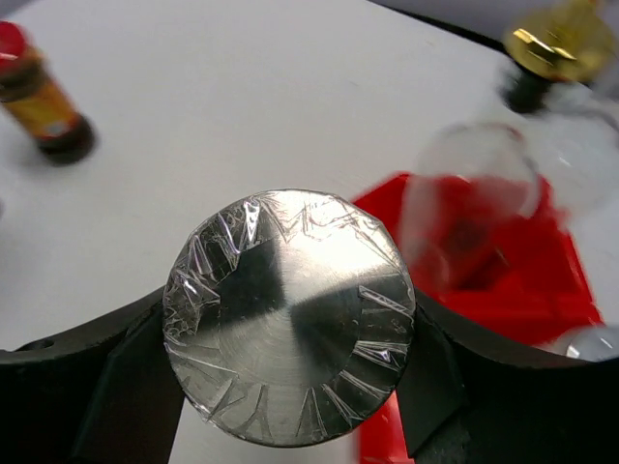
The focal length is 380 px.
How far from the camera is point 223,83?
502 millimetres

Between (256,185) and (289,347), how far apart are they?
0.348 meters

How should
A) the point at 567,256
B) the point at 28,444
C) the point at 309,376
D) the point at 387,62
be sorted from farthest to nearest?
the point at 387,62
the point at 567,256
the point at 309,376
the point at 28,444

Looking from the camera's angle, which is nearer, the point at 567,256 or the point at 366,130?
the point at 567,256

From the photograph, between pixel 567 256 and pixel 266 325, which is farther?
pixel 567 256

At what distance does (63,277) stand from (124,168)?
14.0cm

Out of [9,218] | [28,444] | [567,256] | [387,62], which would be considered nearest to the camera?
[28,444]

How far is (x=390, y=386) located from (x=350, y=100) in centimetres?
44.7

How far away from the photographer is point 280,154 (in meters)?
0.448

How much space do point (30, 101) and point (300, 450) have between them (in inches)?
15.95

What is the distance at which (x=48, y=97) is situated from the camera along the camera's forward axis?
0.367m

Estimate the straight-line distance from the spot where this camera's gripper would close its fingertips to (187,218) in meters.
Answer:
0.290

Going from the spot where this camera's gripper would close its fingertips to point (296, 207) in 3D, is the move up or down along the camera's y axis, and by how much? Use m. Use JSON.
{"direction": "up", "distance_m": 0.025}

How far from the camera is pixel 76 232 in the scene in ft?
1.317

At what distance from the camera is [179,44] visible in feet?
1.770

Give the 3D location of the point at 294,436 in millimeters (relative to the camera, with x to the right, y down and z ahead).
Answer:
(-4, 50, 94)

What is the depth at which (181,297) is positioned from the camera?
0.100m

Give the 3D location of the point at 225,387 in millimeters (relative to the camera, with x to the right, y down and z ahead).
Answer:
(-21, 38, 95)

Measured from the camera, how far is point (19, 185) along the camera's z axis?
43.0 centimetres

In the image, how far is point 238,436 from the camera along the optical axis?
0.094 metres

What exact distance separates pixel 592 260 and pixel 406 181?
0.725 ft

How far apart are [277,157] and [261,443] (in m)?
0.382

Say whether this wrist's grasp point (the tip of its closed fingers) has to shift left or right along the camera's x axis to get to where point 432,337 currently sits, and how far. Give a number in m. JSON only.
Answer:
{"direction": "right", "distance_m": 0.036}

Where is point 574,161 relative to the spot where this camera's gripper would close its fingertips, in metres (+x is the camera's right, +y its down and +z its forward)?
(0.147, -0.057, 0.050)

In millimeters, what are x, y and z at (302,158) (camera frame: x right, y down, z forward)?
(-9, -94, 445)

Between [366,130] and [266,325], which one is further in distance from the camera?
[366,130]

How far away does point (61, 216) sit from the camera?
0.411 metres
